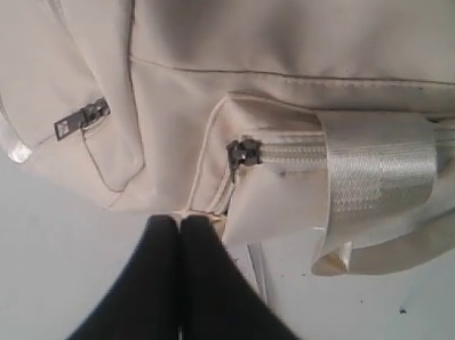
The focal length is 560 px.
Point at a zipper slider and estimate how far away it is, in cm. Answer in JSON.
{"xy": [245, 152], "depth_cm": 20.5}
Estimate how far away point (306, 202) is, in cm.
21.1
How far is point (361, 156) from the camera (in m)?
0.200
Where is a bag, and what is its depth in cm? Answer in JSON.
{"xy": [166, 40], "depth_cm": 20.1}
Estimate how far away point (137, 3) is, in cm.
19.6
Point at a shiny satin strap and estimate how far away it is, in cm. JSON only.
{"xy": [382, 154], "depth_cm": 20.1}
